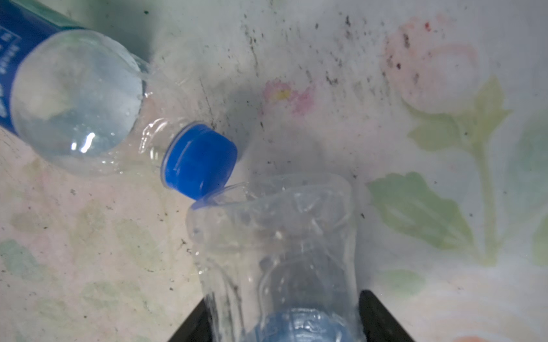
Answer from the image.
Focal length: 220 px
Input: What's the range from the camera to the point at (x=202, y=313) in cm? Tell me briefly.
Output: 8.3 cm or so.
Input: What distance is there between the point at (x=449, y=196) and the point at (x=143, y=26) in cm? Tell me briefly.
Output: Roughly 18.3 cm in a straight line.
Input: camera-to-point at (x=284, y=9) minus camera-to-point at (x=385, y=340) in cm? Tell me briefly.
Output: 4.9 cm behind.
Input: Let me check the distance from the point at (x=116, y=234) to the point at (x=284, y=9). Report lengths in cm. Answer in a sentence.
Output: It's about 16.9 cm.
Input: Need depth of the point at (x=45, y=290) from the camera. Report lengths in cm. Answer in a sentence.
Output: I'd say 18.4 cm.
Input: The point at (x=449, y=196) — depth in cm? Tell me briefly.
Output: Maybe 9.9 cm.
Input: Give me the depth of the point at (x=116, y=234). Report lengths in cm. Answer in a sentence.
Output: It's 15.7 cm away.
Input: What's the depth to the point at (x=143, y=26) in cm? Tell me briefly.
Output: About 13.2 cm from the camera.
